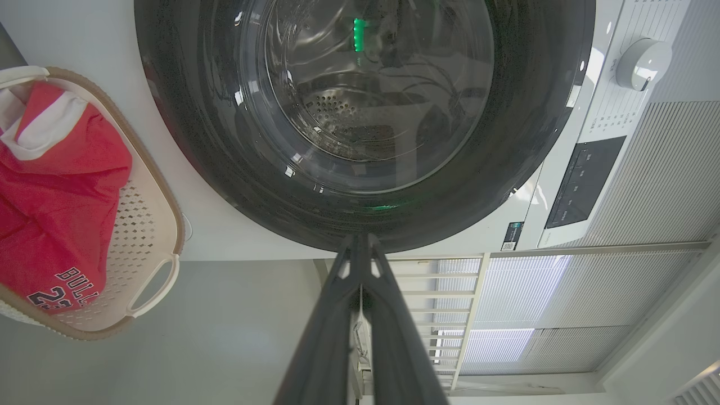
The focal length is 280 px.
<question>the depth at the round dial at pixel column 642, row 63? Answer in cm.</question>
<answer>30.7 centimetres</answer>
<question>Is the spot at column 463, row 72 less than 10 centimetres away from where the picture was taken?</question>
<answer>No</answer>
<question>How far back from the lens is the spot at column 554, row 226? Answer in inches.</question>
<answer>18.6 inches</answer>
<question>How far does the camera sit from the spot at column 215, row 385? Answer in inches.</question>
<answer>29.8 inches</answer>
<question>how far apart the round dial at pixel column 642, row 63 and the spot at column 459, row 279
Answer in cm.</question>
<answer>180.3 centimetres</answer>
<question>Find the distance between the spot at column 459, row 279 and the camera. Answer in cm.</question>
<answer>195.6 centimetres</answer>
